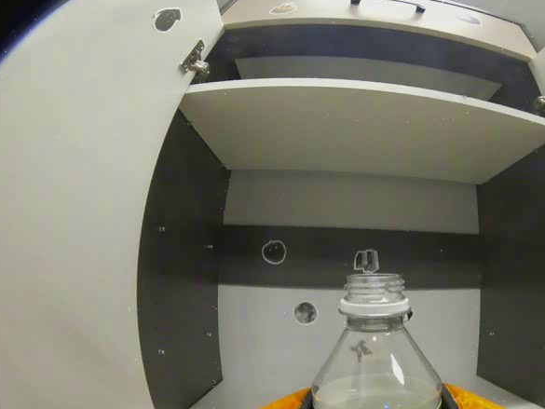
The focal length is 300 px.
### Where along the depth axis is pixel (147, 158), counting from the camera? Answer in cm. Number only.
27

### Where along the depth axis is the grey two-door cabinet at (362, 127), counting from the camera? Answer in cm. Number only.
38

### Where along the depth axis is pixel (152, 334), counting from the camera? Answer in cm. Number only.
29

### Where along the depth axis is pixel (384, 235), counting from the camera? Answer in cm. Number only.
48

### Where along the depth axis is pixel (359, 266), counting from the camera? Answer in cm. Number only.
47

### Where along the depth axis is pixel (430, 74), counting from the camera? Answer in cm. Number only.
40

